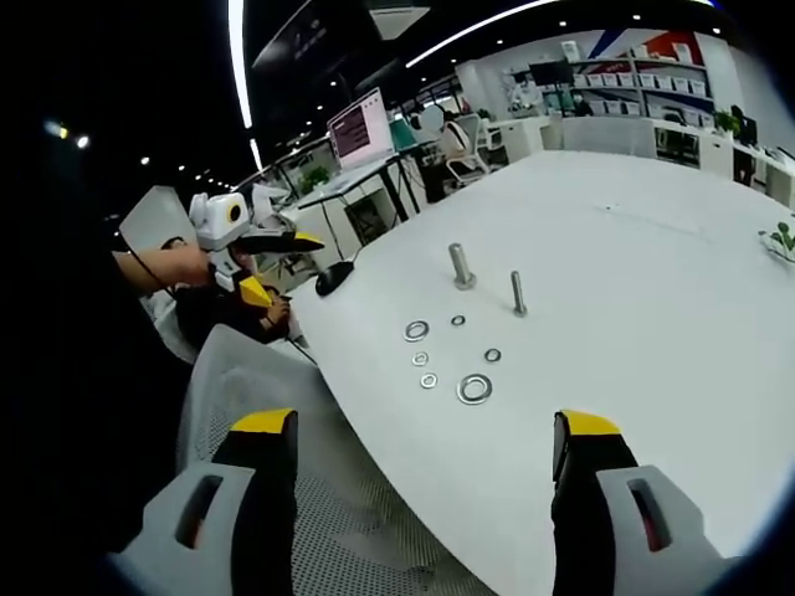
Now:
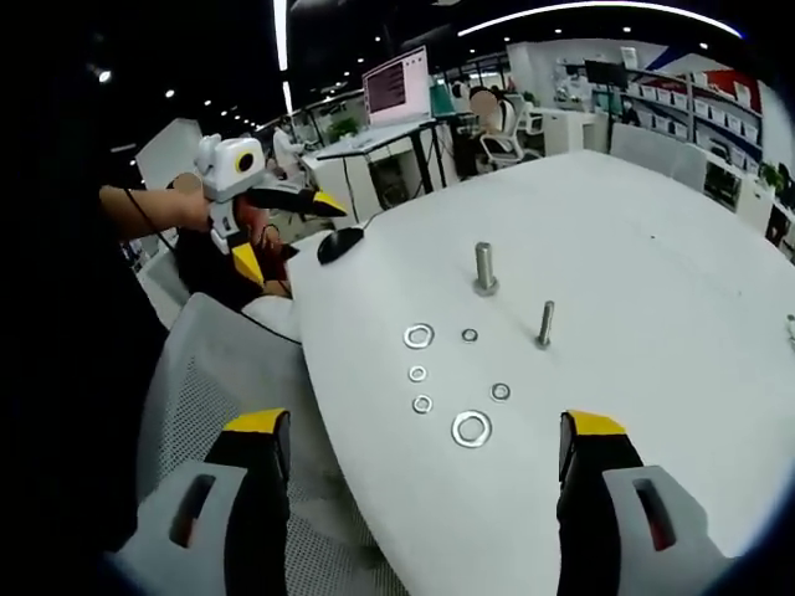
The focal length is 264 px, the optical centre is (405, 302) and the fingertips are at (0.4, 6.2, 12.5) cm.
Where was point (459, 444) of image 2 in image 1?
[465, 403]
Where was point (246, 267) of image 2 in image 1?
[255, 295]
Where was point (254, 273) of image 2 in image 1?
[263, 299]
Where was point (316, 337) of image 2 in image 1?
[328, 355]
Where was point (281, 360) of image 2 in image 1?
[301, 382]
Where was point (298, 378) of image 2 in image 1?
[321, 397]
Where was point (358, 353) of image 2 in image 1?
[367, 357]
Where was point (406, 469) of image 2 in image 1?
[425, 435]
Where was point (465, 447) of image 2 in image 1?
[470, 405]
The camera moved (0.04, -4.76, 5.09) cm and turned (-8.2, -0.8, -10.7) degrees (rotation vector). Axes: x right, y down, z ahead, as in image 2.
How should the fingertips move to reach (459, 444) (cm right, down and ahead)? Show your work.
Same point in image 1: (465, 403)
Lens distortion: too large to triangulate
Estimated depth ≈ 20.0 cm
Right of the camera ≈ 4.6 cm
Down from the camera ≈ 12.1 cm
From the fingertips = (right, down, depth) - fingertips = (4.6, 12.1, 20.0) - (0.4, 6.2, 12.5) = (4.2, 5.9, 7.5) cm
Between the fingers? no
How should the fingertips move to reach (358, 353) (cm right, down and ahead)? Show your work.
Same point in image 1: (367, 357)
Lens distortion: small
Corrected for the turn = (367, 357) rotated by (8.2, 0.8, 10.7) degrees = (365, 311)
Shift in y = 311 - 353 = -42 px
Pixels from centre = 311 - 302 = 9 px
Depth = (focal length × move down - pixels from centre × move ahead) / shift = (264 × (-4.76) - 9 × 5.09) / (-42) = (-1256.64 - 45.81) / (-42) = -1302.45 / (-42) = 31.0 cm
Right of the camera ≈ -5.7 cm
Down from the camera ≈ 6.1 cm
From the fingertips = (right, down, depth) - fingertips = (-5.7, 6.1, 31.0) - (0.4, 6.2, 12.5) = (-6.1, -0.1, 18.5) cm
Between the fingers? no
